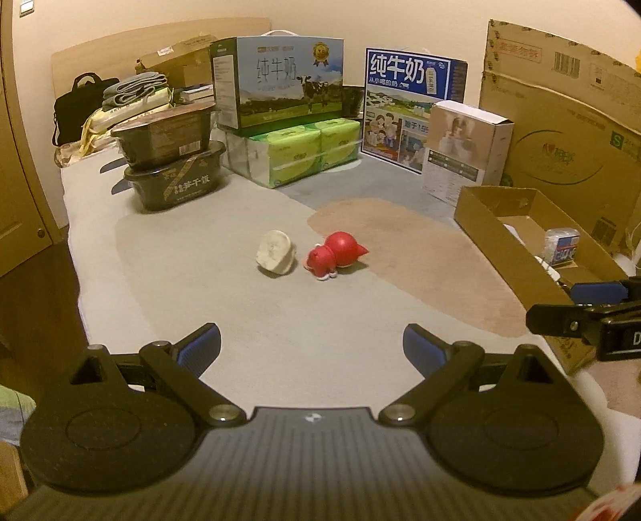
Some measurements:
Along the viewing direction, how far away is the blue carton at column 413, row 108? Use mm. 566 mm
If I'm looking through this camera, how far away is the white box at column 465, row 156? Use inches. 18.0 in
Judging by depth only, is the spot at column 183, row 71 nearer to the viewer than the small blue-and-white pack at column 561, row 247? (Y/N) N
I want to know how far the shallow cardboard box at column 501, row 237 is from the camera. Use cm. 35.4 cm
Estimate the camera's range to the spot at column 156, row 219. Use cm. 47.4 cm
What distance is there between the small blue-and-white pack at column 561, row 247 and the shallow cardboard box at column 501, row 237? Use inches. 5.3 in
